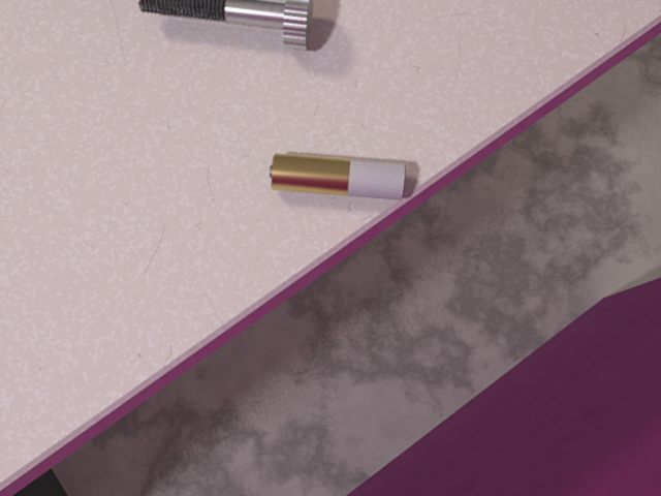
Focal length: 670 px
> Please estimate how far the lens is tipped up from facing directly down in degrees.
13 degrees
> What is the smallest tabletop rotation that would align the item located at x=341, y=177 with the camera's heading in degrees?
85 degrees
